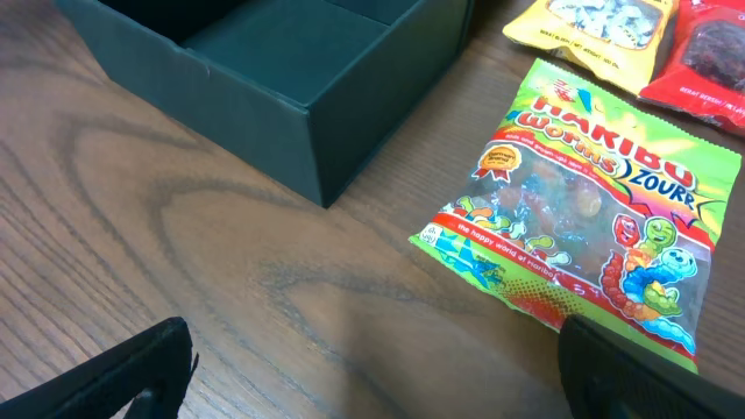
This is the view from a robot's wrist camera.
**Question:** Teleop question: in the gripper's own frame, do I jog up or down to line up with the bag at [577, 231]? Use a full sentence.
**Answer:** To aim directly at the bag at [577, 231], the end effector must shift, in its own frame, down.

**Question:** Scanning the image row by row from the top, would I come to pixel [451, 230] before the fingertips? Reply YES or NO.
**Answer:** YES.

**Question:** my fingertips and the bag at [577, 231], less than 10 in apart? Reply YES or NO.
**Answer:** YES

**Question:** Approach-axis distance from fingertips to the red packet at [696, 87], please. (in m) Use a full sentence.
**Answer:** Along the gripper's pointing direction, the red packet at [696, 87] lies ahead of the fingertips by 0.187 m.

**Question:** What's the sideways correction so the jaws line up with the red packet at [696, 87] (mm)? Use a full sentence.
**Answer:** The lateral move that lines the hand up with the red packet at [696, 87] is 215 mm to the right.

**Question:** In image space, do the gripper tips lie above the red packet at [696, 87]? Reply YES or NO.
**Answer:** NO.

